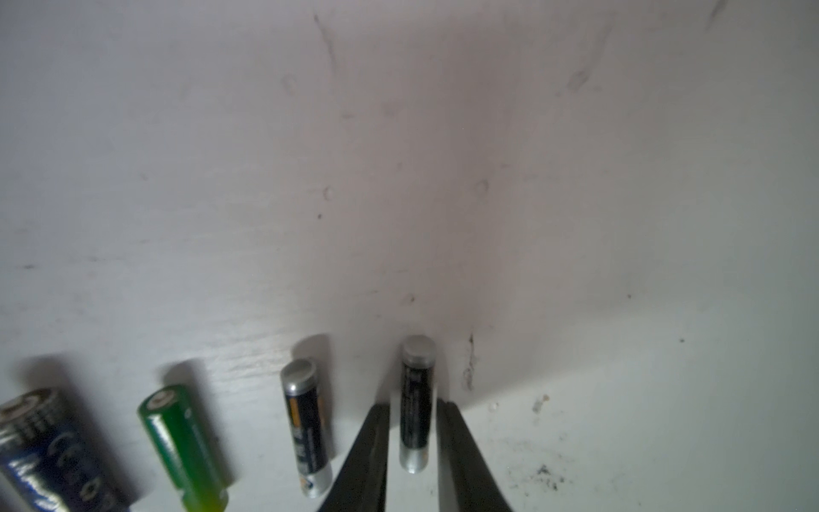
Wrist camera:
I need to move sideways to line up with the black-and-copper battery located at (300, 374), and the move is 3 cm left.
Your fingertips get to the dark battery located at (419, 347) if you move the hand 0 cm right, 3 cm up and 0 cm forward.
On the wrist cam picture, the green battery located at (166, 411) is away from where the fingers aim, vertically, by 2 cm up.
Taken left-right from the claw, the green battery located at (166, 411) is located 6 cm left.
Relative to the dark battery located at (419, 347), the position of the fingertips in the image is lower.
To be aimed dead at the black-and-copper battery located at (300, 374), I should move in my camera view up.
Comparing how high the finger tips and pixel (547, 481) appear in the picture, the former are higher.
